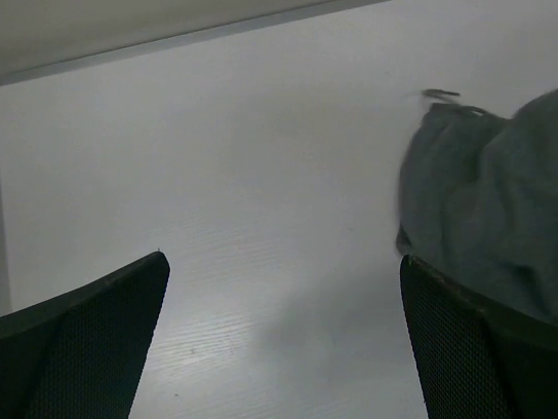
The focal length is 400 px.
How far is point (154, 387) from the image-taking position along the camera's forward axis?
40.4cm

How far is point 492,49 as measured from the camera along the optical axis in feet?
1.642

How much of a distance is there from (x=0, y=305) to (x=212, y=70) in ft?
1.153

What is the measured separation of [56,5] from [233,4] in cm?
19.8

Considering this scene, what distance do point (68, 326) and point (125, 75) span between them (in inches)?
18.78

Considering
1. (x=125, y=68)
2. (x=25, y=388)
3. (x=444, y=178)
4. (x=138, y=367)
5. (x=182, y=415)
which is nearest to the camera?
(x=25, y=388)

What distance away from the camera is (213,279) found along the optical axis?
432 mm

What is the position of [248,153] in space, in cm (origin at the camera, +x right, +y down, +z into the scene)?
(-3.5, -6.5, 47.0)

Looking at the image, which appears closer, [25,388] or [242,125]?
[25,388]

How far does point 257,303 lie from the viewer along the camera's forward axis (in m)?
0.424

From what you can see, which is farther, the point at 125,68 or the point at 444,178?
the point at 125,68

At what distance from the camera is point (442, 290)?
10.5 cm

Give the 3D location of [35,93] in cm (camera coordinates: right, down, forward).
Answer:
(-29.5, -14.0, 49.9)

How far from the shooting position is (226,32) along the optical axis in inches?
20.28

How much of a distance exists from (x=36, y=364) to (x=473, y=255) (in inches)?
16.07

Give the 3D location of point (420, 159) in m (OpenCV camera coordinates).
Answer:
(0.162, -0.057, 0.456)

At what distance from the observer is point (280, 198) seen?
45.5 centimetres

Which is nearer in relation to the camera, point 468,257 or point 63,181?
point 468,257

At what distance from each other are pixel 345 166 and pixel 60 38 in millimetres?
372

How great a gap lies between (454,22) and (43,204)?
0.549m

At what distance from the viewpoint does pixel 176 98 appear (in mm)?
492

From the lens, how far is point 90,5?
0.458 meters

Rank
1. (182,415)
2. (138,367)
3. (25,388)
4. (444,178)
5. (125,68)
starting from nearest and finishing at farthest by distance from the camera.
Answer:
(25,388), (138,367), (182,415), (444,178), (125,68)
